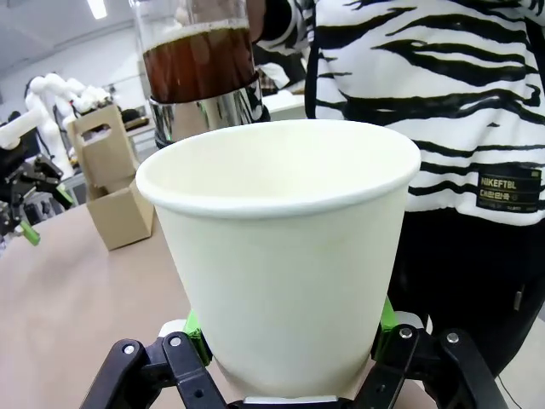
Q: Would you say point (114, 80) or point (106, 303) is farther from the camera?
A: point (114, 80)
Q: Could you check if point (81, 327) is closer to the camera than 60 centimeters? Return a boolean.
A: true
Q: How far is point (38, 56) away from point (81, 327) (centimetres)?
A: 657.9 centimeters
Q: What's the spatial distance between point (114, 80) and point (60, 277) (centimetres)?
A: 614.9 centimeters
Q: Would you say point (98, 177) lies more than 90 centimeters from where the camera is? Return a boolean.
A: false
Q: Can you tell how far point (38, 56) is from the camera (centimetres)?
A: 418.8 centimeters
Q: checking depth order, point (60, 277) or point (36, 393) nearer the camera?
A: point (36, 393)
